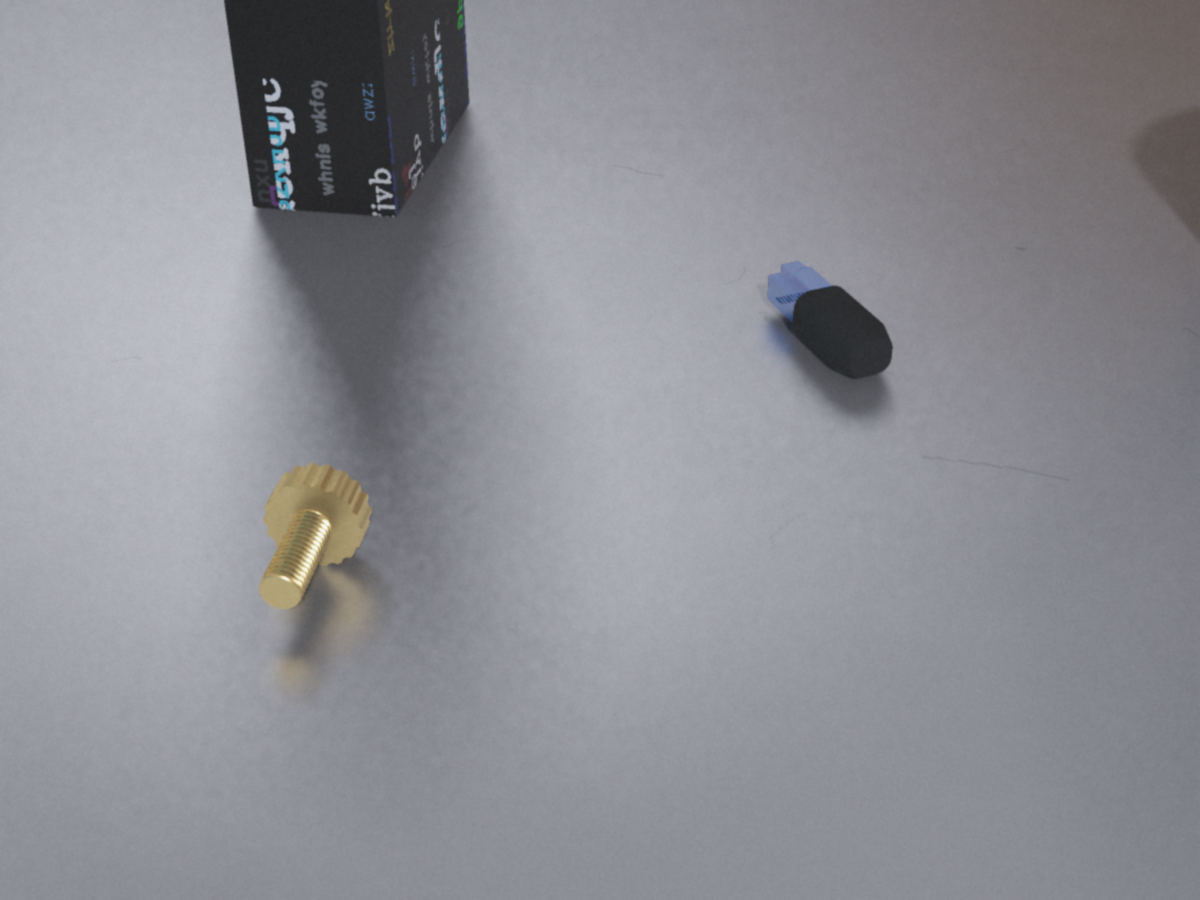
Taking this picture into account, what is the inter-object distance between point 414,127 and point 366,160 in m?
0.024

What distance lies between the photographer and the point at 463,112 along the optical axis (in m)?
0.491

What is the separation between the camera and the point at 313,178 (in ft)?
1.398

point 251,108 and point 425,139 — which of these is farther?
point 425,139

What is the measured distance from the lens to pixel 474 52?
540mm

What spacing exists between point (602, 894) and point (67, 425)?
175 millimetres

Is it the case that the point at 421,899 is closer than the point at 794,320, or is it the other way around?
the point at 421,899

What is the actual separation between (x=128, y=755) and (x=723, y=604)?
4.24 inches

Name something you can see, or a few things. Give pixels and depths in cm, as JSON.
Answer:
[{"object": "plug", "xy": [831, 321], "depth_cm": 35.5}]

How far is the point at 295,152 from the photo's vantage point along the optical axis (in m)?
0.423

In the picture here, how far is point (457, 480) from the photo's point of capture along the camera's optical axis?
0.323m

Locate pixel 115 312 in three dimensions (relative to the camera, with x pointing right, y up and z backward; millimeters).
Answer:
(-119, 34, -385)

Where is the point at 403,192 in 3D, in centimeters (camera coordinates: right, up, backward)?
(-5.5, 7.1, -43.3)

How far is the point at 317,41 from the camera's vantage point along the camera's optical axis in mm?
404

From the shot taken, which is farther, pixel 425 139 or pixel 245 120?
pixel 425 139

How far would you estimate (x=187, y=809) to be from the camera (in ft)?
0.812

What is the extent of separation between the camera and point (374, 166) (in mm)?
421

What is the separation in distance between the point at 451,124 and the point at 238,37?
86 mm
